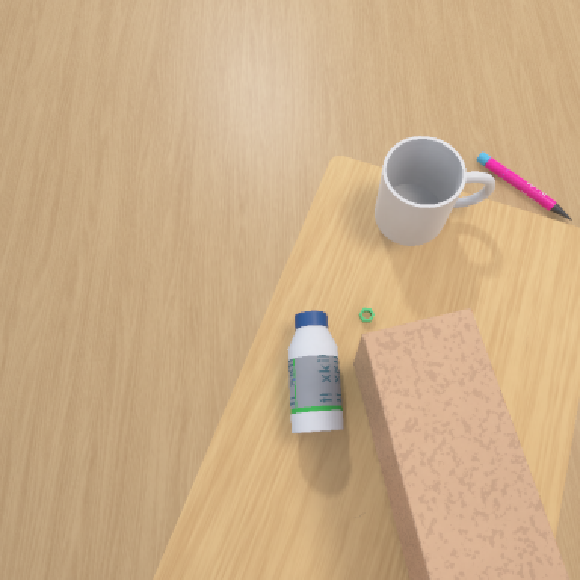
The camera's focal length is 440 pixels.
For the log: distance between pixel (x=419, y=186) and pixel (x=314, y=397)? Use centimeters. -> 24.8 centimetres
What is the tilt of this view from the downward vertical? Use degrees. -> 20 deg
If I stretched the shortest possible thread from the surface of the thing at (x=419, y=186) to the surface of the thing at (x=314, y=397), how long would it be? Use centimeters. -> 10.6 centimetres
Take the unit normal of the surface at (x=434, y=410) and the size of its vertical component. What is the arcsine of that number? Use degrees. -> 90 deg
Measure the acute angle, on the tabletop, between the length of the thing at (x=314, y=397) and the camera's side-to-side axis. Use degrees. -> 88 deg
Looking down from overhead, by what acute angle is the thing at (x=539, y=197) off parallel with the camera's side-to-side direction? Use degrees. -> 44 deg
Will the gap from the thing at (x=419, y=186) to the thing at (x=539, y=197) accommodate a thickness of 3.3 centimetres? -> yes
